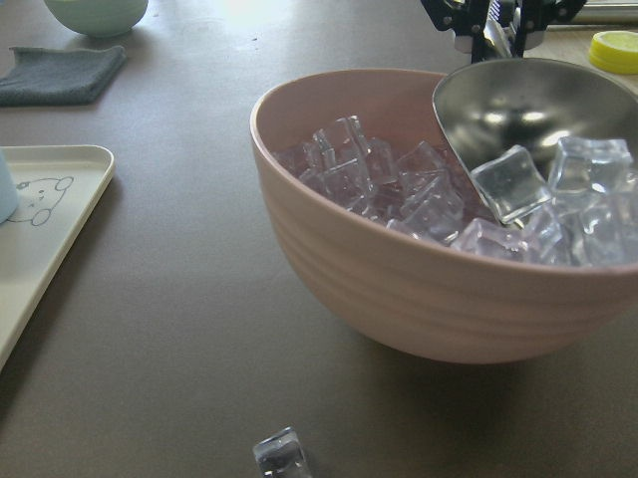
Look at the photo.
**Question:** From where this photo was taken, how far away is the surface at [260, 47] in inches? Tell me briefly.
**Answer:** It's about 22.7in away.

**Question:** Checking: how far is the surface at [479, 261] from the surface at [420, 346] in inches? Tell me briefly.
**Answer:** Estimated: 2.1in.

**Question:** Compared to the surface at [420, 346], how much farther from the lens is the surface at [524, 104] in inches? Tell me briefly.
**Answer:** My estimate is 2.9in.

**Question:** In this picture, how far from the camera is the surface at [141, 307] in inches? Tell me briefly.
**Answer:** 11.1in, roughly.

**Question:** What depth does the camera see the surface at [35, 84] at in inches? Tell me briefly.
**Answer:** 19.5in, roughly.

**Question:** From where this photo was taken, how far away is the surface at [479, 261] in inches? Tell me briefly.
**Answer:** The camera is 5.4in from the surface at [479, 261].

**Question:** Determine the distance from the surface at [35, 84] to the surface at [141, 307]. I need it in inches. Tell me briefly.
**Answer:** ~14.1in

